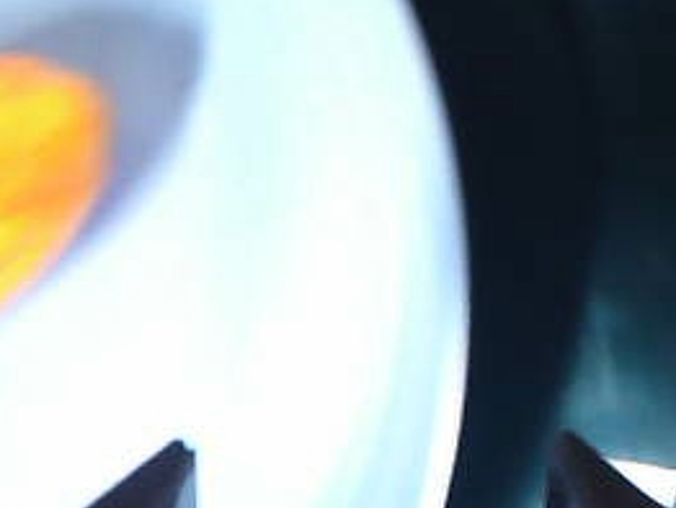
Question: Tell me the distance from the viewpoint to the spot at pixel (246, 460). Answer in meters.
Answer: 0.196 m

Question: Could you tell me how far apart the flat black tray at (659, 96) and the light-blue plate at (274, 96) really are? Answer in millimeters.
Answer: 59 mm

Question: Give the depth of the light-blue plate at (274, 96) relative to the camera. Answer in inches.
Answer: 7.2 in

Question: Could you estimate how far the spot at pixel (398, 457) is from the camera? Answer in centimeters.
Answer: 16.5 cm

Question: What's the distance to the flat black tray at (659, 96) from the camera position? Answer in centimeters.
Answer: 16.1 cm

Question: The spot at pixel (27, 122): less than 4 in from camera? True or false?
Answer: false

